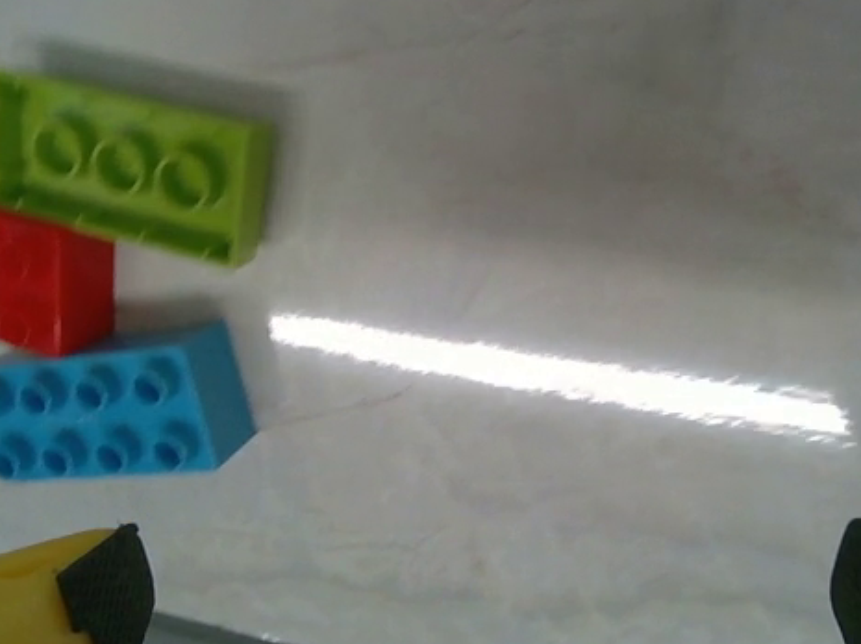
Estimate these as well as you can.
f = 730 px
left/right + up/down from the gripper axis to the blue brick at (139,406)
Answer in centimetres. left: 8.0 centimetres and down: 2.5 centimetres
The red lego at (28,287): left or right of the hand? left
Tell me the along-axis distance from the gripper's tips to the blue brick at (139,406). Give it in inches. 2.7 inches
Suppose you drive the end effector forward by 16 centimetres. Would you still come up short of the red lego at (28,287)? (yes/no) no
